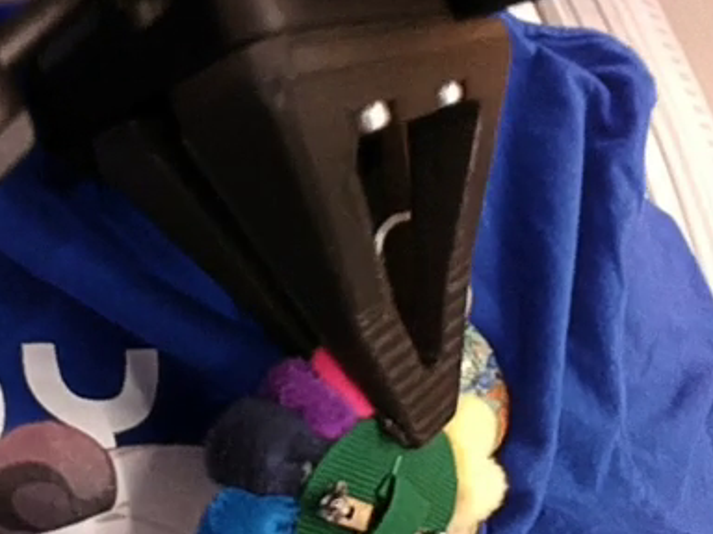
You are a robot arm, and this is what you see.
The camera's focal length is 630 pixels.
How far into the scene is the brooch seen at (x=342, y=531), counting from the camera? The depth is 10.4 cm.
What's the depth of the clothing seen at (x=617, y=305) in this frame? The depth is 16.6 cm.
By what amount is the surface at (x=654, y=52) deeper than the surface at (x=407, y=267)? Roughly 21.4 cm.
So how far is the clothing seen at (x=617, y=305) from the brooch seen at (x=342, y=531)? Roughly 10.3 cm in a straight line.
